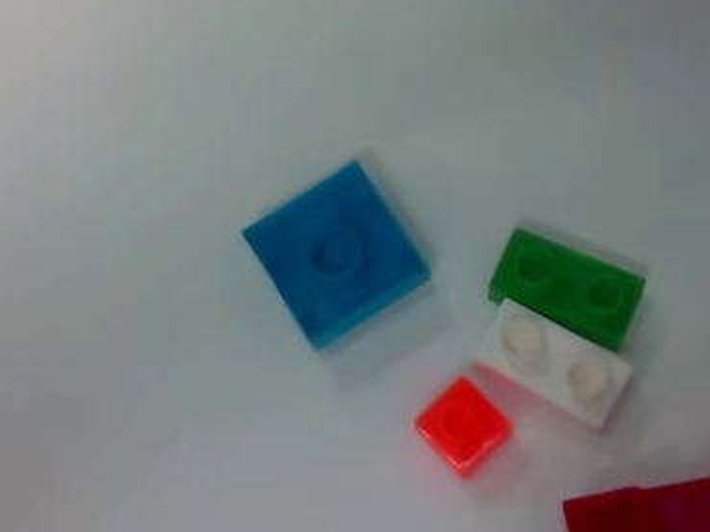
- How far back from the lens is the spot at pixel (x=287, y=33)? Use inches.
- around 11.4 in
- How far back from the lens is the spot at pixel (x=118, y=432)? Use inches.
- around 10.5 in
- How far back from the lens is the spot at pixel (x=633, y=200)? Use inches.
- around 10.5 in
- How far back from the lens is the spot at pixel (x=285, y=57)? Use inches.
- around 11.4 in
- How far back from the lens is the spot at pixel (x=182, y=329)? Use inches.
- around 10.7 in
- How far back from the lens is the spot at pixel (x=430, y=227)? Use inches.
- around 10.7 in
